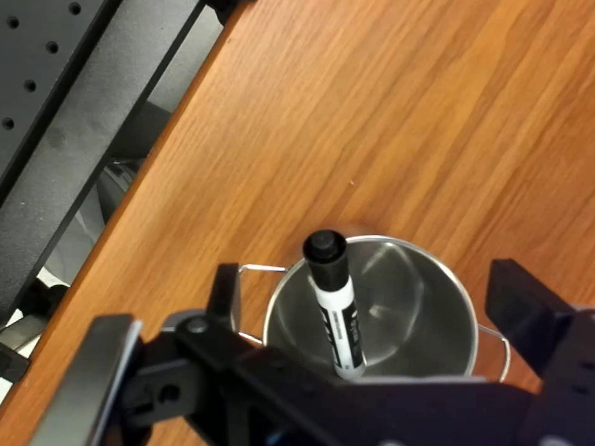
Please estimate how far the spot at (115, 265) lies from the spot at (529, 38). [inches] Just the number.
10.5
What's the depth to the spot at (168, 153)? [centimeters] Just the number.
25.7
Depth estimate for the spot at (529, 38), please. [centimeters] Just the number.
26.0
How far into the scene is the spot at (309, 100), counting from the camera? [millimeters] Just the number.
257
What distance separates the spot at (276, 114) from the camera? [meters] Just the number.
0.257
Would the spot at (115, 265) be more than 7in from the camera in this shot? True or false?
true
